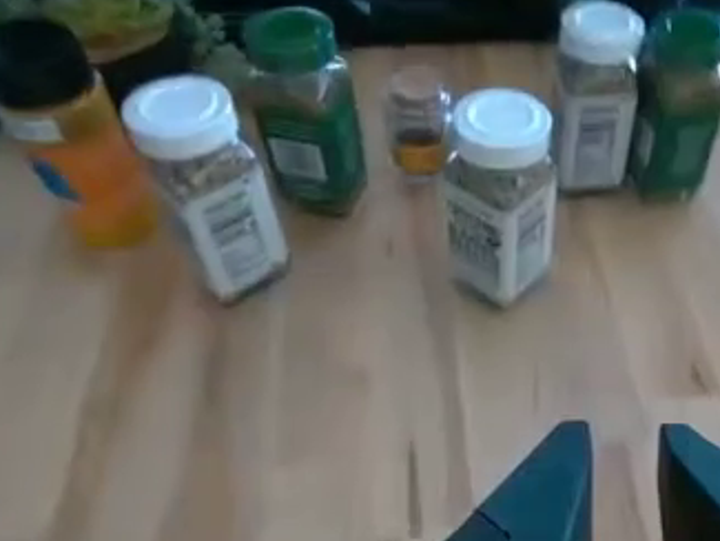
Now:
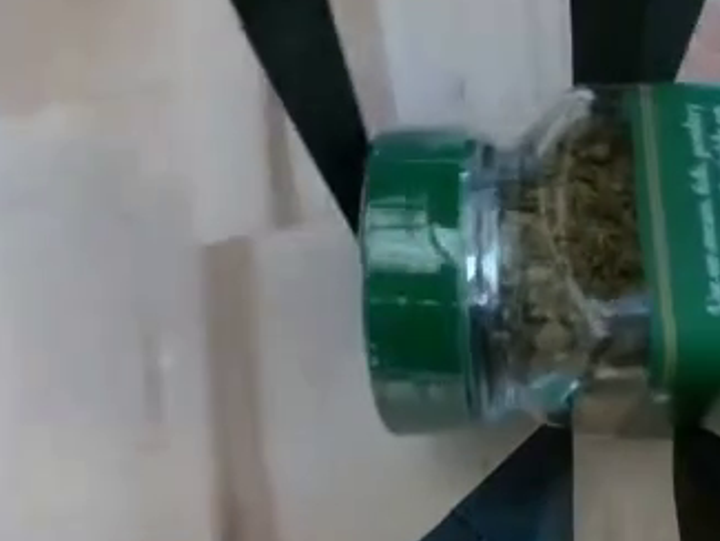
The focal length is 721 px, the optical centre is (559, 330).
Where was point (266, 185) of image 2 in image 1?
[409, 506]
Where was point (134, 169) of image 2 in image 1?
[346, 490]
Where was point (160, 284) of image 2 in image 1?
out of view
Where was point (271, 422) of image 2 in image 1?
out of view
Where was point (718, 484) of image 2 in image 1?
on the gripper
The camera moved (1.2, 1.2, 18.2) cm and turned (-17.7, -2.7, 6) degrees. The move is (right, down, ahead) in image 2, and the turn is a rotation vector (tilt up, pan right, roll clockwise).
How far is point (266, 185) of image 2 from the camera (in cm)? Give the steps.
In image 1: (409, 506)
Lens distortion: small
Corrected for the turn = (409, 506) rotated by (17.7, 2.7, -6) degrees = (455, 292)
Parallax in x = 455 − 266 = 189 px
Pixels from centre = 455 − 559 = -104 px
Depth = (focal length × move right − pixels from centre × move ahead) / parallax = (721 × 1.2 − (-104) × 18.2) / 189 = (865.2 − (-1892.8)) / 189 = 2758 / 189 = 14.6 cm
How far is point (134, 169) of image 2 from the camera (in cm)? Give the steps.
In image 1: (346, 490)
Lens distortion: small
Corrected for the turn = (346, 490) rotated by (17.7, 2.7, -6) degrees = (393, 283)
Parallax in x = 393 − 134 = 259 px
Pixels from centre = 393 − 559 = -166 px
Depth = (focal length × move right − pixels from centre × move ahead) / parallax = (721 × 1.2 − (-166) × 18.2) / 259 = (865.2 − (-3021.2)) / 259 = 3886.4 / 259 = 15.0 cm
